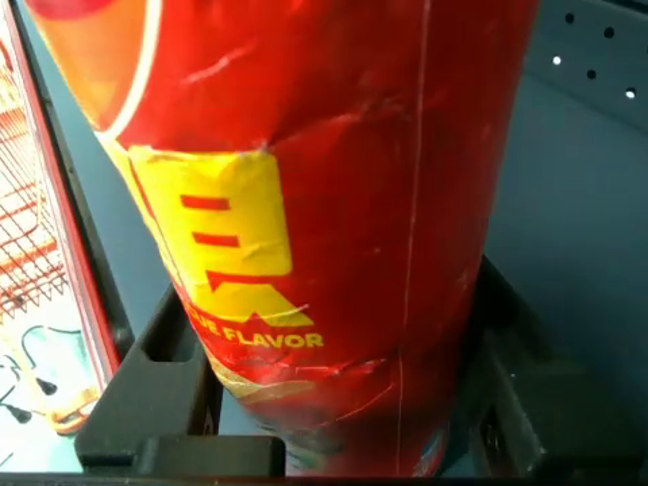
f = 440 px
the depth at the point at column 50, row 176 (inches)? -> 11.4 inches
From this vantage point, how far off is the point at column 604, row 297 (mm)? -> 219 millimeters
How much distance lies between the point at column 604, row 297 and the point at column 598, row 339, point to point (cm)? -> 2.3 centimeters
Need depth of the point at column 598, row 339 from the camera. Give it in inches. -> 8.2 inches
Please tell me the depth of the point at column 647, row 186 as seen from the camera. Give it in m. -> 0.248 meters
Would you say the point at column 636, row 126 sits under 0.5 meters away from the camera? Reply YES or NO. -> YES
